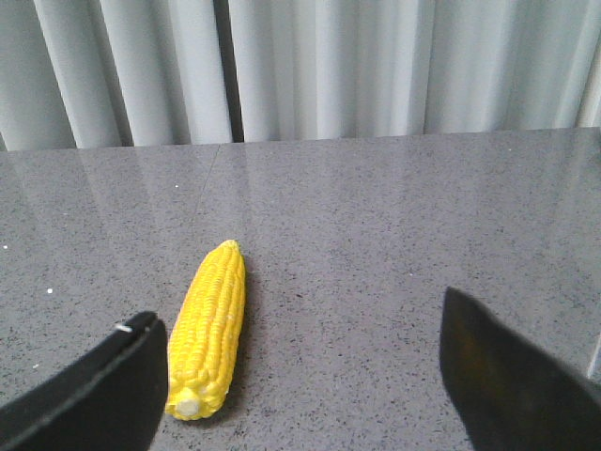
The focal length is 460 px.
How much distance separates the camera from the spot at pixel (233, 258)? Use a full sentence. The range from the camera to the spot at pixel (233, 258) is 395 millimetres.
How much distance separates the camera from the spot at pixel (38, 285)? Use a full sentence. The range from the camera to the spot at pixel (38, 285) is 434 millimetres.
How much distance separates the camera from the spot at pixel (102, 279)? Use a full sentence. The range from the camera to the spot at pixel (102, 279) is 438 millimetres.
